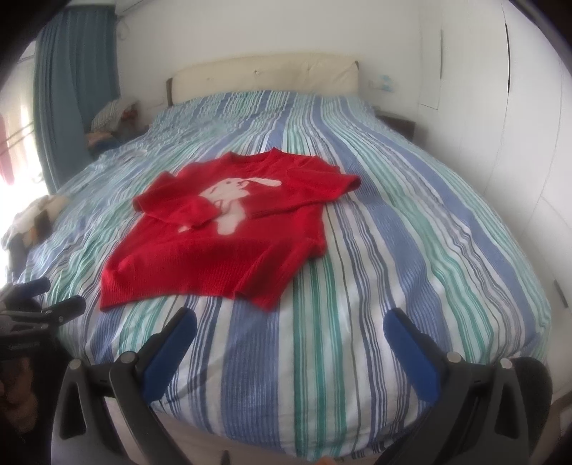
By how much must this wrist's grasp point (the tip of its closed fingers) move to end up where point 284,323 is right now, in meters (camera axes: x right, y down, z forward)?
(-0.005, 0.043, 0.086)

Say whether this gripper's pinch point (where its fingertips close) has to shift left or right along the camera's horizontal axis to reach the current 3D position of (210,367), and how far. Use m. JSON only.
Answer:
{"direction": "left", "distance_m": 0.074}

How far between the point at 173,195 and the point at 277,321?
0.356m

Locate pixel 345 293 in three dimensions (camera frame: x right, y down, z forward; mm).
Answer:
(65, 54, 238)

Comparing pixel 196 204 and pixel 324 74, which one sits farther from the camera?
pixel 324 74

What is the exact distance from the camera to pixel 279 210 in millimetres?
352

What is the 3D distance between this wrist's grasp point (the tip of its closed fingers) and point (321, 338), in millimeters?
98

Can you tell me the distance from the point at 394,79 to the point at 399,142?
1.457 metres

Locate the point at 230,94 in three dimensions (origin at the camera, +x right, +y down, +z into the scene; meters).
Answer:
(-0.455, -1.185, 1.387)

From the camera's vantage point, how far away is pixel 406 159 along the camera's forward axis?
0.528 m

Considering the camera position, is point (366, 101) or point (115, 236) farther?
point (366, 101)

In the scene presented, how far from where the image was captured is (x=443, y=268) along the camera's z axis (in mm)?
253

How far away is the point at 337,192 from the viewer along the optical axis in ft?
1.181

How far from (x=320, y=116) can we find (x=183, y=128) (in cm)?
86.5

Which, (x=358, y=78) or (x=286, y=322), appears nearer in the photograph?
(x=286, y=322)

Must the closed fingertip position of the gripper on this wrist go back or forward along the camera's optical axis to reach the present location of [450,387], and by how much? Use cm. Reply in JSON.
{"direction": "back", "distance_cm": 8.4}

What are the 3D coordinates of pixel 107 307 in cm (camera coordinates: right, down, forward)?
(-24.0, 8.2, 20.8)

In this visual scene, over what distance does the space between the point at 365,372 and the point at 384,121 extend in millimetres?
1732

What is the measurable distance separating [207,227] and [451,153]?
1.699 meters

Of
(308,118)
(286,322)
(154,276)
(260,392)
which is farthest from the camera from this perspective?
(308,118)

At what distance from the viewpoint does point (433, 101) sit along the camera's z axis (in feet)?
4.115

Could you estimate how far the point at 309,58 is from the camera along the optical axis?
126.8 centimetres

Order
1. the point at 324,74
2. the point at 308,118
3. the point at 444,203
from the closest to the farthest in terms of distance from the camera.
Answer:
the point at 444,203, the point at 308,118, the point at 324,74

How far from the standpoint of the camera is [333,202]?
0.378 meters

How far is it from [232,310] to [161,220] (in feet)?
0.812

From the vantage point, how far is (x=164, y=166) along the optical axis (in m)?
0.596

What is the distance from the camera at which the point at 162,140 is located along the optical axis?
3.329 ft
